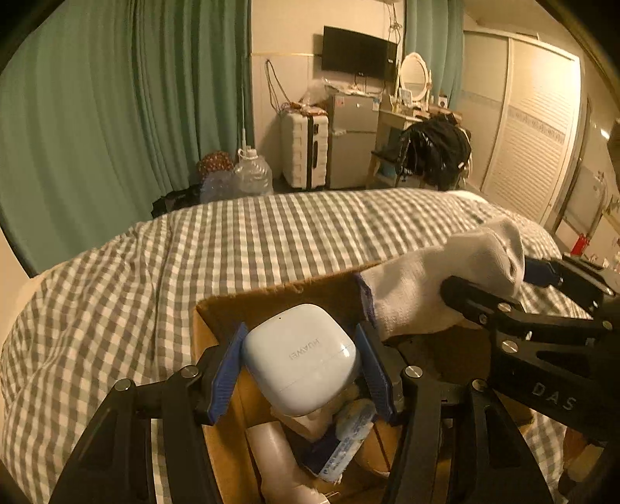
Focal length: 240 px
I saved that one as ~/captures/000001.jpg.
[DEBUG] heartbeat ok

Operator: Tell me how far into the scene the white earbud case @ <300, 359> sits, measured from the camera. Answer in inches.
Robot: 3.9 inches
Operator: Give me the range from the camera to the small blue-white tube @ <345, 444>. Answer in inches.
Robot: 5.4 inches
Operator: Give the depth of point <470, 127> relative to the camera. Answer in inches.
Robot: 72.1 inches
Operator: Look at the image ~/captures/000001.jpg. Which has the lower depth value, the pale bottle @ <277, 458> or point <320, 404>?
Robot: point <320, 404>
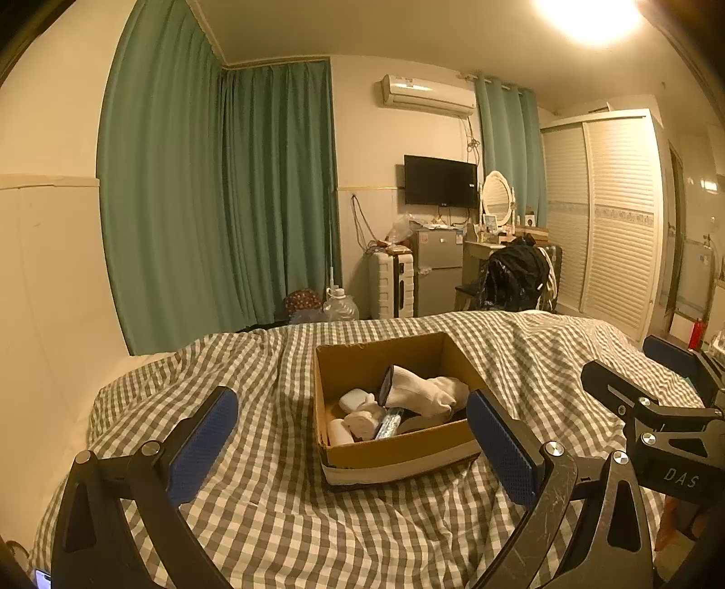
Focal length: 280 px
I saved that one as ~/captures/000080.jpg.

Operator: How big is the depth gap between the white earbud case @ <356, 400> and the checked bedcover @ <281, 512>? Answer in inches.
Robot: 7.8 inches
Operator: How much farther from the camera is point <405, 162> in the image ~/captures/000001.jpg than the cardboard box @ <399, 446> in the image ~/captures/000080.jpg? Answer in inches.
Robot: 34.9 inches
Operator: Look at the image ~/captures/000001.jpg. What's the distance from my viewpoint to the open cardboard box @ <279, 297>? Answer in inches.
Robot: 6.5 inches
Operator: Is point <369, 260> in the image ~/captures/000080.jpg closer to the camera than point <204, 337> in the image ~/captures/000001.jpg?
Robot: no
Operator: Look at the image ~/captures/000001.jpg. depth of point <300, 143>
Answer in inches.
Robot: 61.1 inches
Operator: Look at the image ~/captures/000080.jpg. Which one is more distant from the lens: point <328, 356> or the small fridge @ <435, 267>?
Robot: the small fridge @ <435, 267>
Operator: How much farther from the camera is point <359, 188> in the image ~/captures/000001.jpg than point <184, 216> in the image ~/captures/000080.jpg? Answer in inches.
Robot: 28.0 inches
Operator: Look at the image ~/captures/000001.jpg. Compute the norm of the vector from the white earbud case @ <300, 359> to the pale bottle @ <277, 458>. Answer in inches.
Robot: 4.9 inches
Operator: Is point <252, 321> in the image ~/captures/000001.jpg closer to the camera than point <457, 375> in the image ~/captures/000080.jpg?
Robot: yes
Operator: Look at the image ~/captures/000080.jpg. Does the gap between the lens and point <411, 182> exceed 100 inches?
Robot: no
